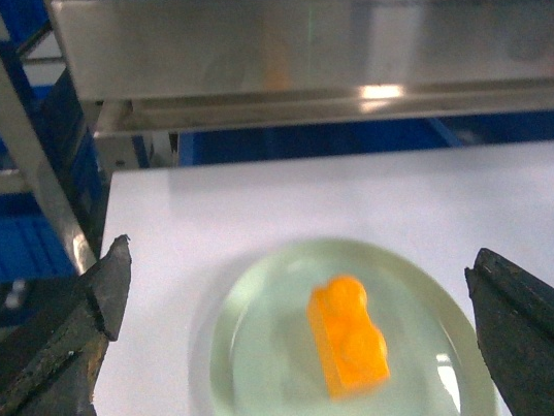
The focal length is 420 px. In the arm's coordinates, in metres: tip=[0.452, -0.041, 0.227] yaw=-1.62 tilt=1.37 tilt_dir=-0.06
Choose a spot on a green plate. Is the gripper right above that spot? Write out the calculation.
Green plate: at (261, 334)
Spot straight below the gripper: below the image
Offset right in the image ≈ -0.008 m
Offset up in the image ≈ 0.082 m
Image right, in the arm's axes = (cos(yaw), sin(yaw)) = (cos(-1.62), sin(-1.62)) = (-0.049, -0.999)
Image up, in the arm's axes = (-sin(yaw), cos(yaw)) = (0.999, -0.049)
Move = offset right × image right + offset up × image up = -0.008 × (-0.049, -0.999) + 0.082 × (0.999, -0.049) = (0.082, 0.004) m
Target = tip + move = (0.452, -0.041) + (0.082, 0.004) = (0.534, -0.037) m
Distance to move = √(0.082² + 0.004²) = 0.082 m
Lined up (within 0.02 m)? 0.082 ≥ 0.02, so no
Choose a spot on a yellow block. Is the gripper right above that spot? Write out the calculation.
Yellow block: at (349, 337)
Spot straight below the gripper: below the image
Offset right in the image ≈ 0.043 m
Offset up in the image ≈ 0.058 m
Image right, in the arm's axes = (cos(yaw), sin(yaw)) = (cos(-1.62), sin(-1.62)) = (-0.049, -0.999)
Image up, in the arm's axes = (-sin(yaw), cos(yaw)) = (0.999, -0.049)
Move = offset right × image right + offset up × image up = 0.043 × (-0.049, -0.999) + 0.058 × (0.999, -0.049) = (0.056, -0.046) m
Target = tip + move = (0.452, -0.041) + (0.056, -0.046) = (0.508, -0.087) m
Distance to move = √(0.056² + (-0.046)²) = 0.072 m
Lined up (within 0.02 m)? 0.072 ≥ 0.02, so no
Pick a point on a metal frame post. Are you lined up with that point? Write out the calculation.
Metal frame post: at (4, 127)
Spot straight below the gripper: below the image
Offset right in the image ≈ -0.278 m
Offset up in the image ≈ 0.306 m
Image right, in the arm's axes = (cos(yaw), sin(yaw)) = (cos(-1.62), sin(-1.62)) = (-0.049, -0.999)
Image up, in the arm's axes = (-sin(yaw), cos(yaw)) = (0.999, -0.049)
Move = offset right × image right + offset up × image up = -0.278 × (-0.049, -0.999) + 0.306 × (0.999, -0.049) = (0.319, 0.263) m
Target = tip + move = (0.452, -0.041) + (0.319, 0.263) = (0.771, 0.222) m
Distance to move = √(0.319² + 0.263²) = 0.413 m
Lined up (within 0.02 m)? 0.413 ≥ 0.02, so no
